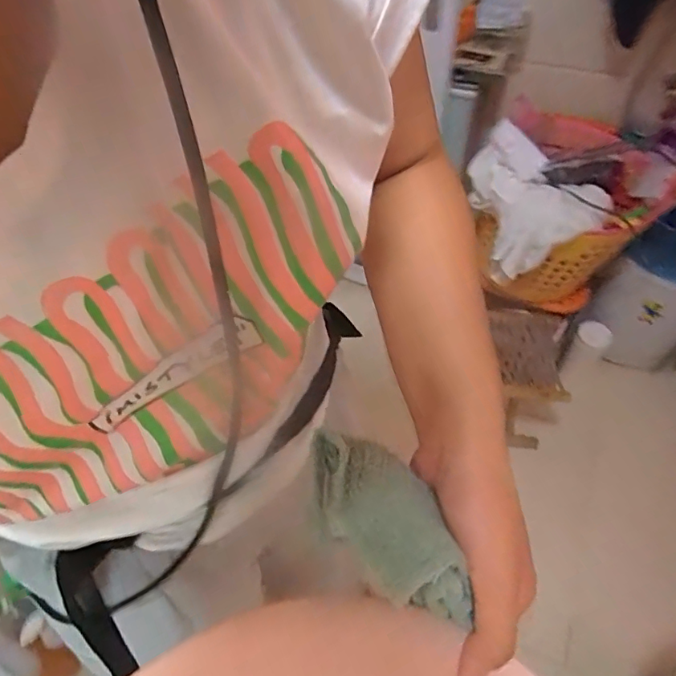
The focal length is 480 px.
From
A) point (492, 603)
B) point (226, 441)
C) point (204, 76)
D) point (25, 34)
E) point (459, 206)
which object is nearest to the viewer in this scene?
point (25, 34)

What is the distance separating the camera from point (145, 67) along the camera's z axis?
0.519 ft

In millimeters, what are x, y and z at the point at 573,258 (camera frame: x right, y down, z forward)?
(534, -181, 1094)

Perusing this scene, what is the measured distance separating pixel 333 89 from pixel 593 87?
4.536 feet

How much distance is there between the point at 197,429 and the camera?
0.259 metres

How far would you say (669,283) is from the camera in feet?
3.907

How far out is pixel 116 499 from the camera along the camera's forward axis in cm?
25.9

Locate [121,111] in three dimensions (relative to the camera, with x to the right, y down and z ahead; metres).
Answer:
(-0.073, -0.076, 0.162)

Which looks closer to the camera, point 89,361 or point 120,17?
point 120,17

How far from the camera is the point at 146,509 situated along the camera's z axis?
28.4 centimetres

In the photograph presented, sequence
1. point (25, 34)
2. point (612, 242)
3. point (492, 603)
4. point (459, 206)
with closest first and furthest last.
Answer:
point (25, 34) < point (492, 603) < point (459, 206) < point (612, 242)

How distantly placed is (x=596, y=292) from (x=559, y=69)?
2.020 feet

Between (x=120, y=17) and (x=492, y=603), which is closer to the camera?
(x=120, y=17)

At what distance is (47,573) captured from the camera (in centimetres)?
36.0

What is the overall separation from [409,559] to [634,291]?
1301mm

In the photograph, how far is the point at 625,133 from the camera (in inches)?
49.99

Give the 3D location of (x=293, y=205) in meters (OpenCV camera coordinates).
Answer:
(-0.020, -0.060, 0.220)

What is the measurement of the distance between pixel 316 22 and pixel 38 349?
0.168m

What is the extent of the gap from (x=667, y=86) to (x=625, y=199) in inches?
11.10

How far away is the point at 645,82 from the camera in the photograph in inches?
47.34

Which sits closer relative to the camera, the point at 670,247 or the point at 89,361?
the point at 89,361

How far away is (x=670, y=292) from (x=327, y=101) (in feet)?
4.202

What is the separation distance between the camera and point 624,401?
156.0 centimetres
